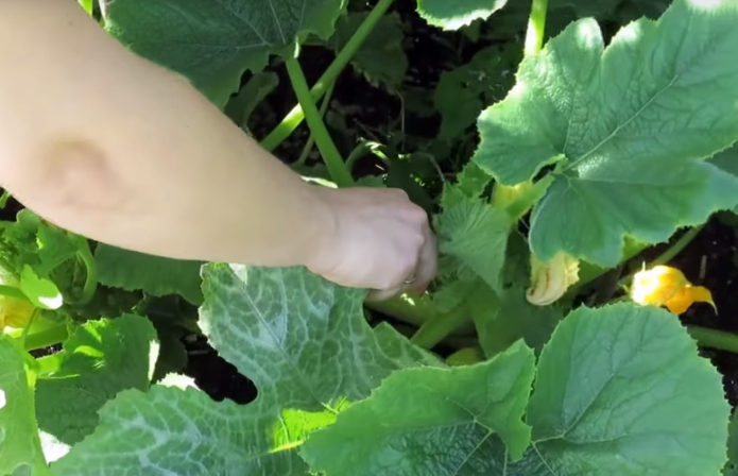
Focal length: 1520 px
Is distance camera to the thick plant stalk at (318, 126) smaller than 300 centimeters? yes
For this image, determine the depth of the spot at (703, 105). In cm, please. 98.6 centimeters
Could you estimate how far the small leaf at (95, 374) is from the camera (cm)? 124.0 centimeters
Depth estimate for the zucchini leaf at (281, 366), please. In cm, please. 113.1 centimeters
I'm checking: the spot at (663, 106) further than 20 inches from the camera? yes
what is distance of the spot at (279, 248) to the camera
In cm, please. 99.1 centimeters
